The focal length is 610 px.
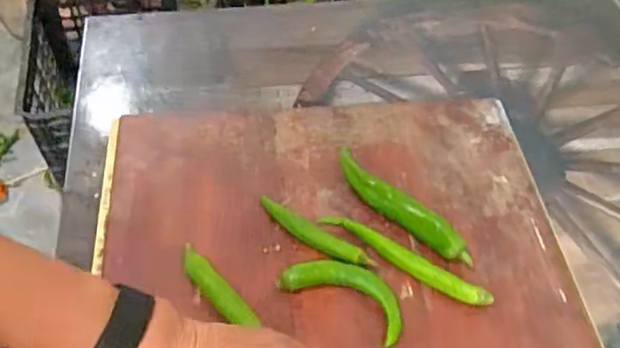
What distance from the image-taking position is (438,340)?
1.595 ft

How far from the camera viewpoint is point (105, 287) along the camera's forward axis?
0.359m

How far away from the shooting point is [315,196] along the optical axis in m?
0.573

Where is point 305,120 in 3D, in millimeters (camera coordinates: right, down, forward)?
(-5, -55, 630)

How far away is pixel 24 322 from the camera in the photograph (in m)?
0.330

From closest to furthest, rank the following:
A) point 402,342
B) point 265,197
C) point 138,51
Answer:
point 402,342
point 265,197
point 138,51

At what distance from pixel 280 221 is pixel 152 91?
235 mm

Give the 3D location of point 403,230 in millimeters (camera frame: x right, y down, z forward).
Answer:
(83, 50, 544)

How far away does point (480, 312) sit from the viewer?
50.3 cm

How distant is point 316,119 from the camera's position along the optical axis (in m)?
0.633

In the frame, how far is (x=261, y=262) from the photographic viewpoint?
52.3 cm

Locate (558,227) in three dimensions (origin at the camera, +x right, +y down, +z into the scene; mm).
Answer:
(235, 51, 579)

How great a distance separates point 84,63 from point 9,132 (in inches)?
42.00

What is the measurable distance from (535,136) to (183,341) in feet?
1.481

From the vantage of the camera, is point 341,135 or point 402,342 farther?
point 341,135

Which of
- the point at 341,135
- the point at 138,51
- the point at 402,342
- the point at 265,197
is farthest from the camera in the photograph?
the point at 138,51

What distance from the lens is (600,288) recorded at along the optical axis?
0.538m

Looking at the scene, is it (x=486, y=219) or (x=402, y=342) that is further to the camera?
(x=486, y=219)

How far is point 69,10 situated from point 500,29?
1.196m

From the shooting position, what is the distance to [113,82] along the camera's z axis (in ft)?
2.193

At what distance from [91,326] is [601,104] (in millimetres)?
597

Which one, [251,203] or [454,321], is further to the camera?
[251,203]

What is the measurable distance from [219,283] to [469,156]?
0.286m
